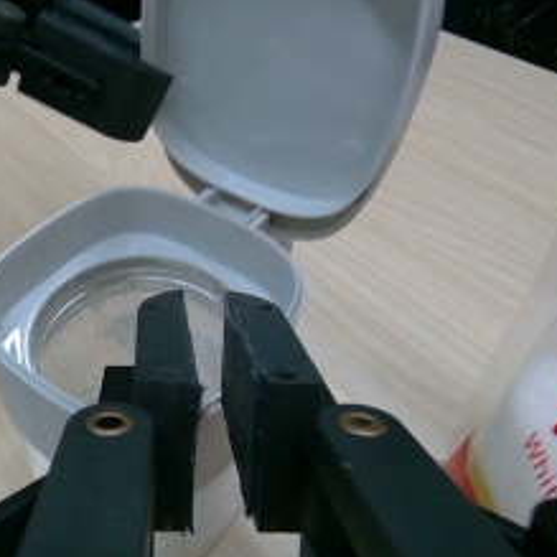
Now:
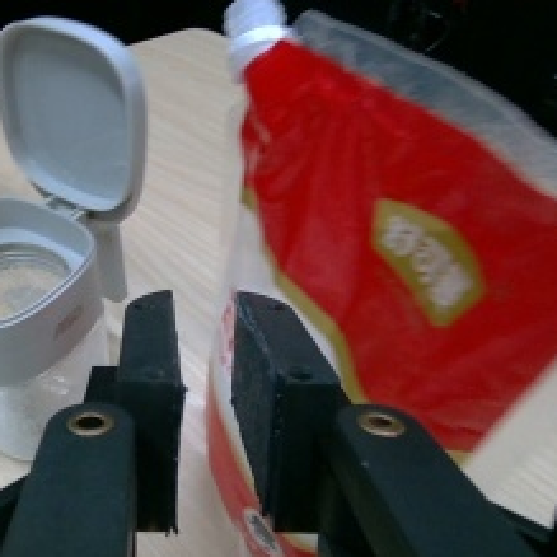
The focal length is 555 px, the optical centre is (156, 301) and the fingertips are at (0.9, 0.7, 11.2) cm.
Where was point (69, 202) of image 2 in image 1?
[244, 199]
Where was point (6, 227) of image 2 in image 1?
[135, 232]
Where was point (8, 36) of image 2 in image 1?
out of view
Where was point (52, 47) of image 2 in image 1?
out of view
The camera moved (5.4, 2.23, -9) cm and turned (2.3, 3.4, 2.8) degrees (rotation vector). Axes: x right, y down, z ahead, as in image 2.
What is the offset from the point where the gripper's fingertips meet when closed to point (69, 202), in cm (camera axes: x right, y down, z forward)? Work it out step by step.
Same point in image 1: (244, 199)
Lens distortion: small
Without the rotation = (244, 199) rotated by (-2.3, -3.4, -2.8) degrees = (206, 219)
Disparity in x = 206 - 69 = 137 px
Pixels from centre = 206 - 156 = 50 px
Depth = (focal length * move right - pixels from centre * move ahead) / disparity = (555 * 5.4 - 50 * (-9)) / 137 = (2997 - (-450)) / 137 = 3447 / 137 = 25.2 cm
Right of the camera = (x - centre x) * depth / focal length = (69 - 156) * 25.2 / 555 = -4.0 cm
Down from the camera = (y - centre y) * depth / focal length = (202 - 301) * 25.2 / 555 = -4.5 cm
Offset = (right, down, depth) - fingertips = (-4.0, -4.5, 25.2) - (0.9, 0.7, 11.2) = (-4.9, -5.2, 14.0) cm
If I closed now, would that point be between the fingertips? no
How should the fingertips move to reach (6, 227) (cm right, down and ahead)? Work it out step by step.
Same point in image 1: (135, 232)
Lens distortion: small
Without the rotation = (135, 232) rotated by (-2.3, -3.4, -2.8) degrees = (99, 256)
Disparity in x = 99 - 6 = 93 px
Pixels from centre = 99 - 156 = -57 px
Depth = (focal length * move right - pixels from centre * move ahead) / disparity = (555 * 5.4 - (-57) * (-9)) / 93 = (2997 - 513) / 93 = 2484 / 93 = 26.7 cm
Right of the camera = (x - centre x) * depth / focal length = (6 - 156) * 26.7 / 555 = -7.2 cm
Down from the camera = (y - centre y) * depth / focal length = (227 - 301) * 26.7 / 555 = -3.6 cm
Offset = (right, down, depth) - fingertips = (-7.2, -3.6, 26.7) - (0.9, 0.7, 11.2) = (-8.1, -4.3, 15.5) cm
If I closed now, would that point be between the fingertips? no
